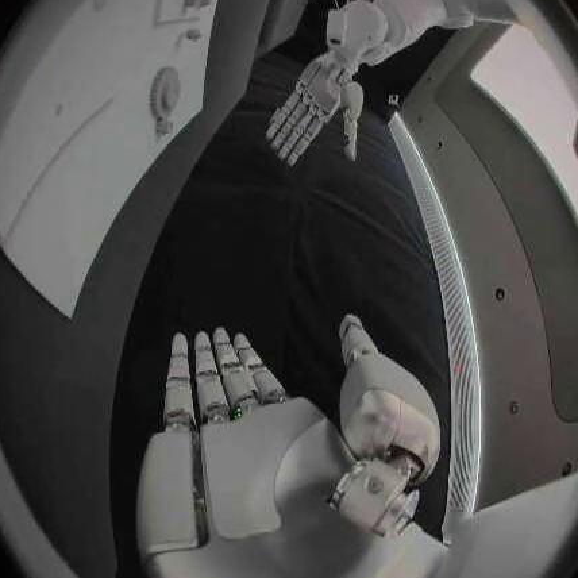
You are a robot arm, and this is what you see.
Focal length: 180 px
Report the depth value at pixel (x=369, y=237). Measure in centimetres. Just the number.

109.7

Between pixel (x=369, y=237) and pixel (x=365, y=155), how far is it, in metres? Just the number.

0.914

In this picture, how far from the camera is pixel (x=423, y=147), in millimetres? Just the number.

1675

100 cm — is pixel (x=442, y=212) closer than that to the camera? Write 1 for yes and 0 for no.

0

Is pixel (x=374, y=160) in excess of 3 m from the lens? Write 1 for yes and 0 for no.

0

